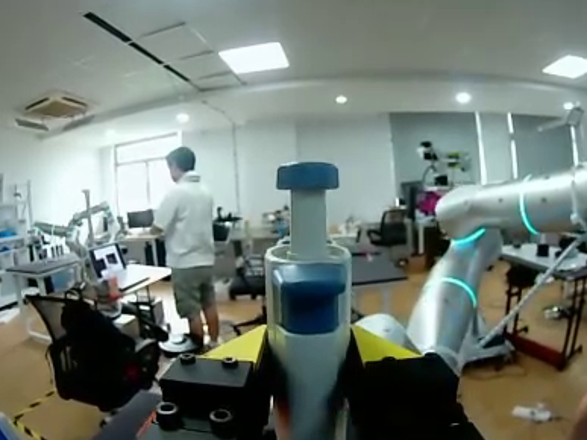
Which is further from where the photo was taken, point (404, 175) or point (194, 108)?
point (404, 175)

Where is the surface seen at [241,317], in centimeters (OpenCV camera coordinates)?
(-54.3, 102.7, 324.8)

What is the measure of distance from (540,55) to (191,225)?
12.564 feet

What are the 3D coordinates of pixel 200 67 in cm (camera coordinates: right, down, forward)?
(-98.0, -157.9, 299.9)

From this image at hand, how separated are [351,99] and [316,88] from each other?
0.72 m

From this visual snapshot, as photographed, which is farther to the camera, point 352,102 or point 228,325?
point 352,102

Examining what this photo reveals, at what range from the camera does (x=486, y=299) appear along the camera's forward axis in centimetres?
301.6

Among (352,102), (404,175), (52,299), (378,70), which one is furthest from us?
(404,175)

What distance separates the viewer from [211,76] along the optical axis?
129.49 inches

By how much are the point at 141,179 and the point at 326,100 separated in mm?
3748

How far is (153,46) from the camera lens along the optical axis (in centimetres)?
233.3

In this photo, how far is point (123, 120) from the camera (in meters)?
4.04

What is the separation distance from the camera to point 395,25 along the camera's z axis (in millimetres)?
2273

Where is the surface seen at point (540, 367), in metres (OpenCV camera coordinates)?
(1.682, 1.047, 1.558)

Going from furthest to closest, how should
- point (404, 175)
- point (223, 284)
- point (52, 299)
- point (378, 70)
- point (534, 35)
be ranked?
point (404, 175) > point (223, 284) > point (378, 70) > point (534, 35) > point (52, 299)

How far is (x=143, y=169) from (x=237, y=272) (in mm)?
3184

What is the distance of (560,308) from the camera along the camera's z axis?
223.3cm

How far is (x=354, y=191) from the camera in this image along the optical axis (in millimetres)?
5164

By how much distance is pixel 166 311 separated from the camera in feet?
11.09

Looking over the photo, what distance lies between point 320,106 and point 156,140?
3134 millimetres

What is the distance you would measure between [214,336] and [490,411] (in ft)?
6.93

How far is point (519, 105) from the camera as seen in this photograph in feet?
13.53

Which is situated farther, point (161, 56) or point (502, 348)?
point (161, 56)
